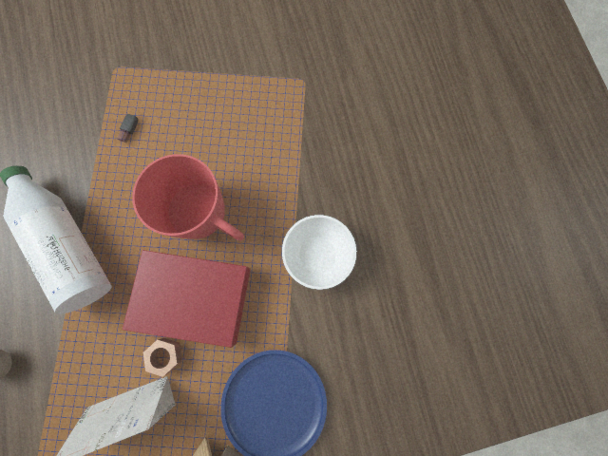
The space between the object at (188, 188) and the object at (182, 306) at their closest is 2.2 centimeters.
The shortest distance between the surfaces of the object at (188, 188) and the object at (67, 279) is 9.0 centimeters.
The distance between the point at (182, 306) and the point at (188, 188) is 16.4 centimeters.
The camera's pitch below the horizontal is 79 degrees.
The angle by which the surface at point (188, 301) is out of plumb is 90 degrees.
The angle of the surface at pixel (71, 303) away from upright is 0 degrees.
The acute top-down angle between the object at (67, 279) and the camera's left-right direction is 55 degrees.
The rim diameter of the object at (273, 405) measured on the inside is 12.2 centimeters.
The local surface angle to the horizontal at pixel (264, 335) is 0 degrees.
